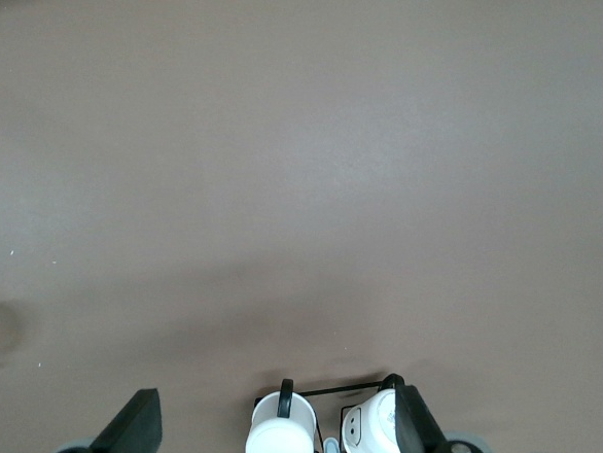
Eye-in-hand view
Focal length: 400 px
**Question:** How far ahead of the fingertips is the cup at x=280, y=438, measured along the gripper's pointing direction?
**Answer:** Around 12.2 inches.

